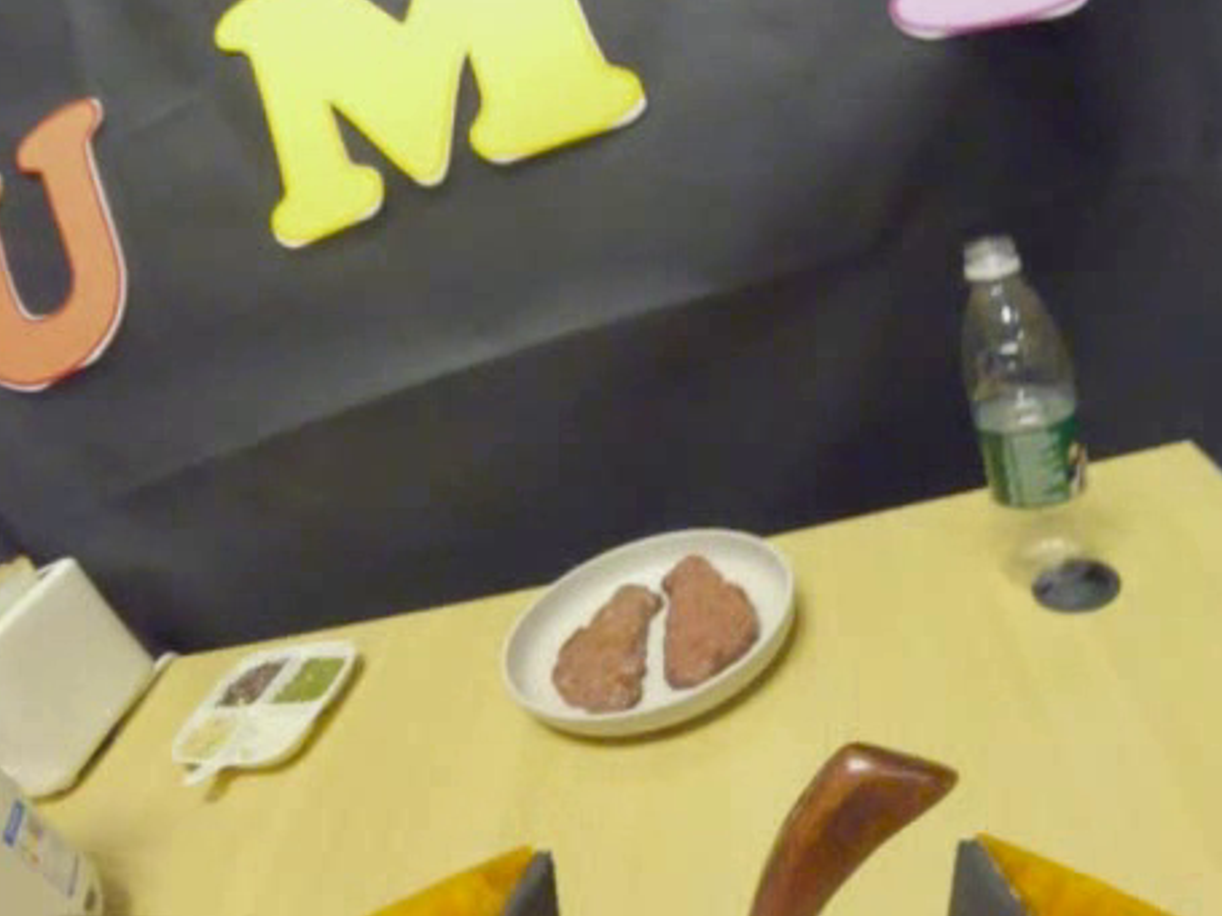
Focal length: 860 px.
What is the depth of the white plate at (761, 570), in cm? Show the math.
Physical span ≈ 20.0 cm
Opposite edges: (509, 682), (792, 588)
Apparent span = √((792 - 509)² + (682 - 588)²) = 298 px
Depth = focal length · physical span / apparent span = 860 · 20.0 / 298 = 57.7 cm
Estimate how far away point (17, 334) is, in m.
0.680
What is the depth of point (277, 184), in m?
0.649
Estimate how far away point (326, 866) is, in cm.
44.1
